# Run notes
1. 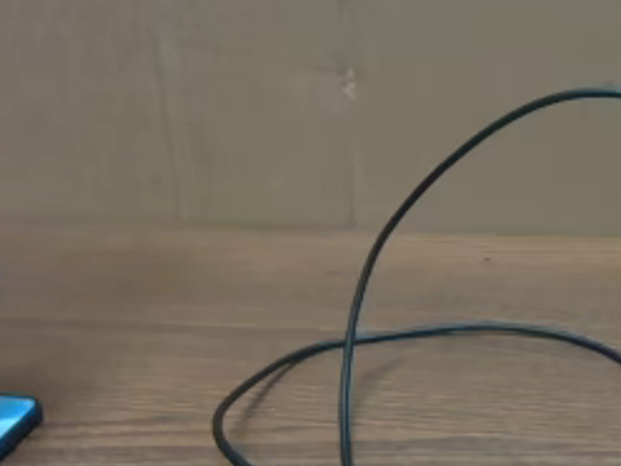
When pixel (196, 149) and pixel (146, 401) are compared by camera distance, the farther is pixel (196, 149).
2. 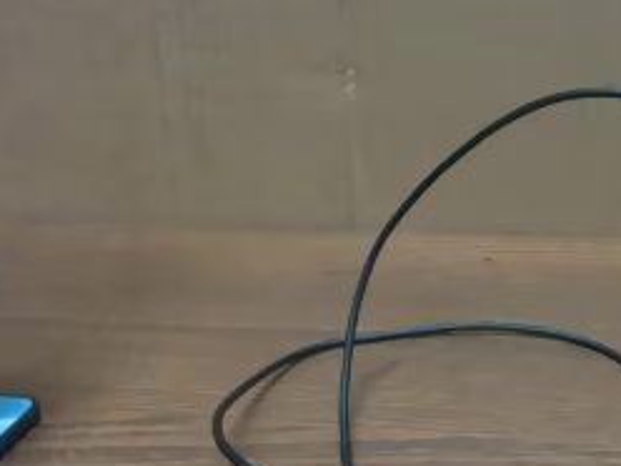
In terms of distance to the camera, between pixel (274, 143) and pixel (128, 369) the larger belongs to pixel (274, 143).
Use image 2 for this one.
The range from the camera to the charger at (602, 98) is 56 centimeters.
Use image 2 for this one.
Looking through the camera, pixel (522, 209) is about 61 centimeters away.
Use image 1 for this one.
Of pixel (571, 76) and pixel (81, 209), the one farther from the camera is pixel (81, 209).
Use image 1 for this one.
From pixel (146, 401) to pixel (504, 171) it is 31 centimeters.
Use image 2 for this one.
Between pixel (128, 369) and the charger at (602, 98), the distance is 37 centimeters.
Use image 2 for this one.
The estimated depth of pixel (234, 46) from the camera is 64 centimeters.
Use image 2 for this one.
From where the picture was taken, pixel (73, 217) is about 74 centimeters away.
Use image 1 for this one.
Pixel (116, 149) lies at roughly 70 centimeters from the camera.
